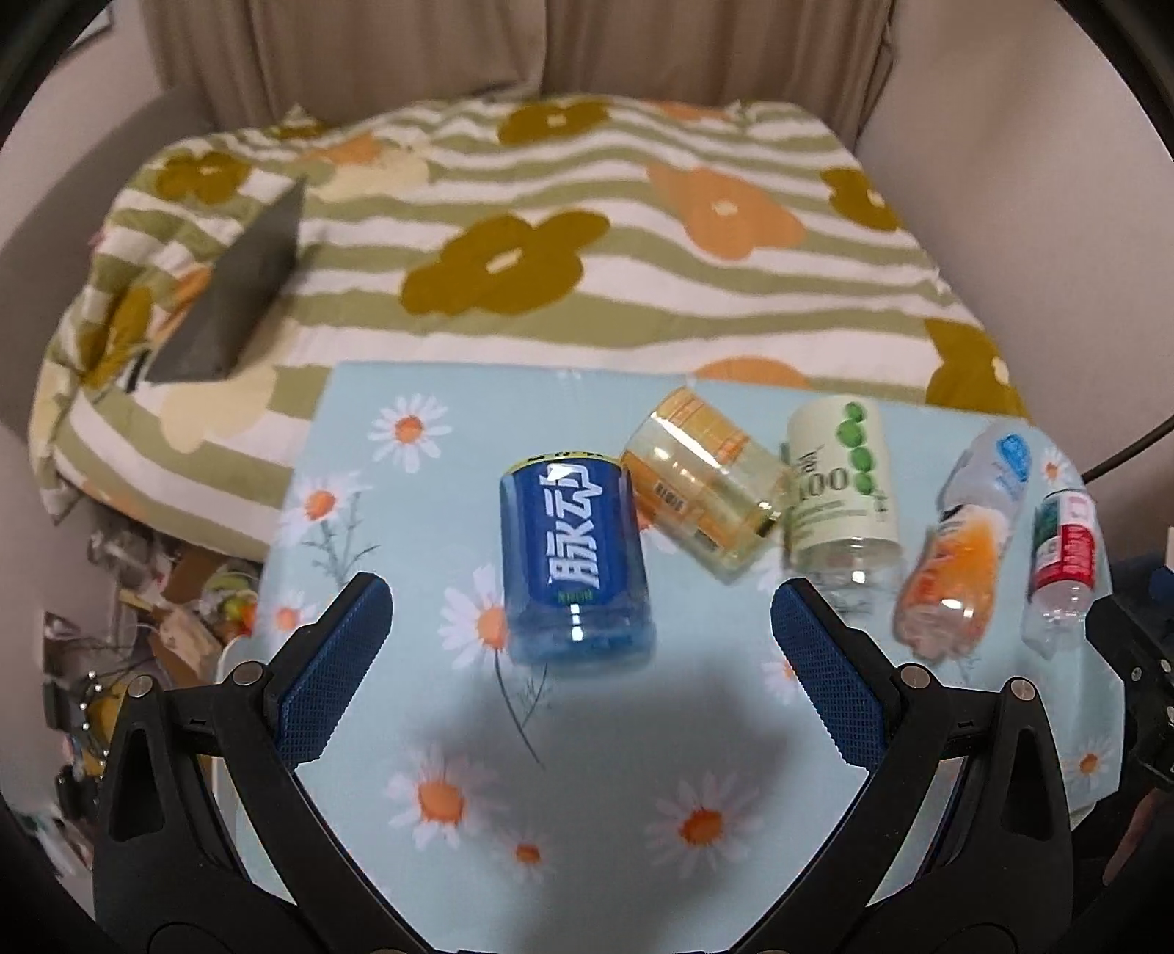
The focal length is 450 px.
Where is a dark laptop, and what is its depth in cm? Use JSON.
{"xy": [235, 294], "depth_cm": 46.3}
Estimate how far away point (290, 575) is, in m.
0.219
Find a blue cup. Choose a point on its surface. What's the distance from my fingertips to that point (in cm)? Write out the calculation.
Where the fingertips would meet: at (582, 567), depth ≈ 13.1 cm
Blue cup: at (573, 558), depth ≈ 17.4 cm
Ahead = object depth - fingertip depth = 17.4 - 13.1 = 4.3 cm
Right of the fingertips ≈ -0.4 cm
Down from the fingertips ≈ 0.8 cm
Straight-line distance = √(ahead² + right² + down²) = √(4.3² + (-0.4)² + 0.8²) = 4.4 cm
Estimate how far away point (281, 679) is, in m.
0.062
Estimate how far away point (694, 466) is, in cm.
20.1
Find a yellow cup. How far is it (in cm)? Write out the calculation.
Pixel: (705, 492)
Edge pixels: (636, 430), (770, 534)
Span in the image = √((770 - 636)² + (534 - 430)²) = 170 px
Actual span ≈ 7.9 cm
Depth = focal length × actual span / span in the image = 450 × 7.9 / 170 = 20.9 cm
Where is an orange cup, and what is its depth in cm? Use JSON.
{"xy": [947, 580], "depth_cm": 18.0}
